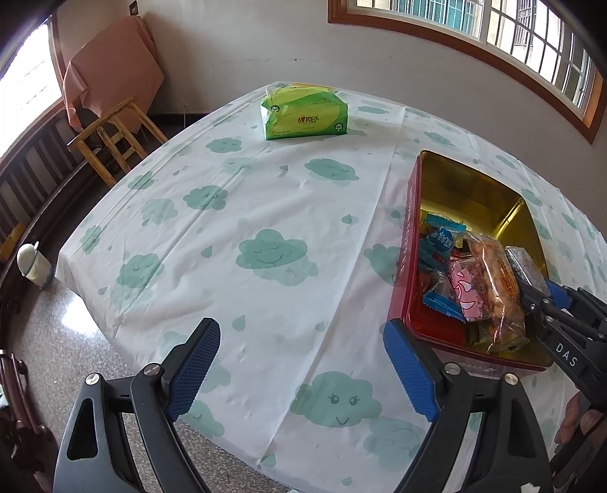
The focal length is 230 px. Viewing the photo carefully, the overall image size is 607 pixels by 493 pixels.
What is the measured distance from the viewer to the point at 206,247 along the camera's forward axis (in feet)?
0.744

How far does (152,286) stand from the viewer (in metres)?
0.202

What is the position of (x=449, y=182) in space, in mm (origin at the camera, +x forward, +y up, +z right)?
(259, 102, 199)

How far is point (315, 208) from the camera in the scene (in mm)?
252

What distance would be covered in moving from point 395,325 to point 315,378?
0.089 meters

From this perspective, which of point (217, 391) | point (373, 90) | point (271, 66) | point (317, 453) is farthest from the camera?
point (271, 66)

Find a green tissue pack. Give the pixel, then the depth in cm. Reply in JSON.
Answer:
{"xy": [303, 112], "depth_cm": 30.7}

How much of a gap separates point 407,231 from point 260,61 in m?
1.472

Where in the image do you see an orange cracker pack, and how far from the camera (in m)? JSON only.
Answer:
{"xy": [500, 291], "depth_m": 0.126}

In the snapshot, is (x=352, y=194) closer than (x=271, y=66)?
Yes

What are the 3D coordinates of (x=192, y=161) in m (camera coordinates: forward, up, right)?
(0.317, 0.152, -0.172)

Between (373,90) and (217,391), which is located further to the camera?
(373,90)

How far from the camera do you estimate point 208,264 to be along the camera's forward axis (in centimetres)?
21.6

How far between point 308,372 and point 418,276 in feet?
0.408

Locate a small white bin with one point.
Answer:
(32, 266)

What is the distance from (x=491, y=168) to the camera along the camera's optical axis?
0.320 metres

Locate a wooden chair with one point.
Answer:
(114, 140)

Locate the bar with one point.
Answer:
[524,266]

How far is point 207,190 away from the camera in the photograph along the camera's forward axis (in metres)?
0.275

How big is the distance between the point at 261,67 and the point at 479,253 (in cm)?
152.4

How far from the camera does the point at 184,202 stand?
266mm

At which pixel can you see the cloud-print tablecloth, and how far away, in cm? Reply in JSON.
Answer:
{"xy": [246, 212], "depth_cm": 25.1}

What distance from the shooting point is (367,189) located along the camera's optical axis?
268 millimetres
